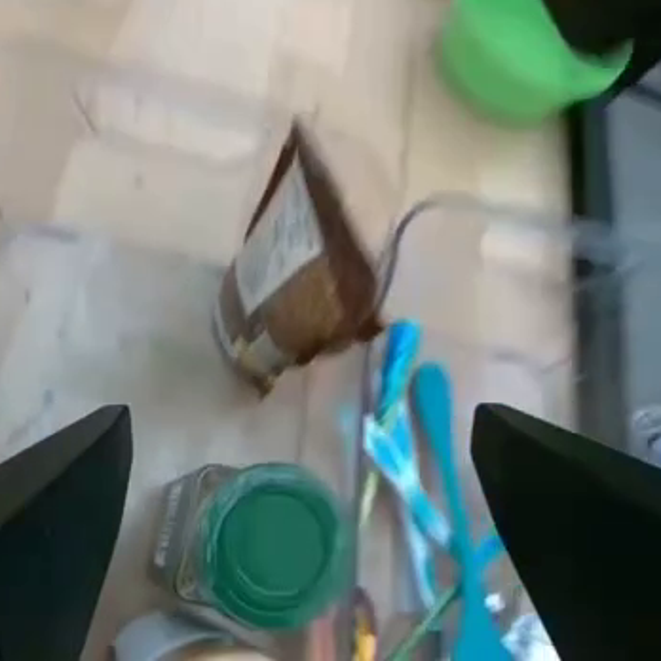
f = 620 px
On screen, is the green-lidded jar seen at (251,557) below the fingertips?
Yep.
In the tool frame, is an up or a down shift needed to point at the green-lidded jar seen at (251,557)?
The gripper should go down.
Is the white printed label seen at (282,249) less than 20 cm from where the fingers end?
Yep.
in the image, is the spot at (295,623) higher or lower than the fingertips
In the image, the spot at (295,623) appears lower than the fingertips.
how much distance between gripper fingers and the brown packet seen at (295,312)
It measures 3.6 in.
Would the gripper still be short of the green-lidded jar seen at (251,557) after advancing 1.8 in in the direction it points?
Nope.
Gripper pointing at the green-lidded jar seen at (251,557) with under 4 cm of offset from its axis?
Nope.
